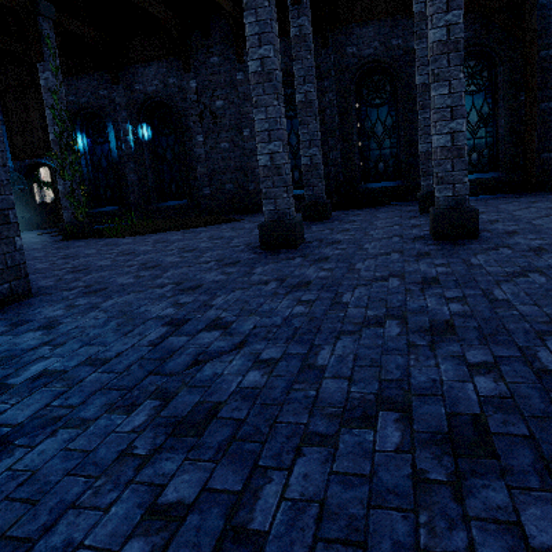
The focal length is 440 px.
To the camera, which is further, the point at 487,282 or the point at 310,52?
the point at 310,52

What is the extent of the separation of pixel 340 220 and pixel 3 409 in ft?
30.5

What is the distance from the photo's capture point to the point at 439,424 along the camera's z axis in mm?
2388

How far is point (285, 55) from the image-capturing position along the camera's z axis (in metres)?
14.5

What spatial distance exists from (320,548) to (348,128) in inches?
557

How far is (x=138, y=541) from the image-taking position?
1.85 metres

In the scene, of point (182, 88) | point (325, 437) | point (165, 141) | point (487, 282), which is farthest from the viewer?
point (165, 141)

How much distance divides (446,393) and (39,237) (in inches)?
633

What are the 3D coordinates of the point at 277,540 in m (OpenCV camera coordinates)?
(0.01, 1.01, 1.78)

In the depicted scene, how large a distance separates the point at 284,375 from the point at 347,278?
263 centimetres

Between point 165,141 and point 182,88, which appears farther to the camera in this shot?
point 165,141

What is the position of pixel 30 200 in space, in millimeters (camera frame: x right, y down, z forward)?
(-10640, -3356, 19027)

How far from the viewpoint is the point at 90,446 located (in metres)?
2.54

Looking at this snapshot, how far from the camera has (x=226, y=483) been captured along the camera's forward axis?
2.12 meters

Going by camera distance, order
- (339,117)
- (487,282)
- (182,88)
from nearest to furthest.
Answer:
(487,282)
(339,117)
(182,88)

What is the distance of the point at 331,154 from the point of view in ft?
48.9

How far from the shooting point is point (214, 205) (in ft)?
54.4

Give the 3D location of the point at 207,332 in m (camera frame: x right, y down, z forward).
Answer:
(-0.65, 0.52, 4.23)

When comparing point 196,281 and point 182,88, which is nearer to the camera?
point 196,281

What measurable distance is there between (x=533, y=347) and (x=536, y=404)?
80 centimetres

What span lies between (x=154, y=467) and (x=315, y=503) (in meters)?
0.86

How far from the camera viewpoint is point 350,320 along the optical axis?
4.08 meters

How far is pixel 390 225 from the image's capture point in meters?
9.75
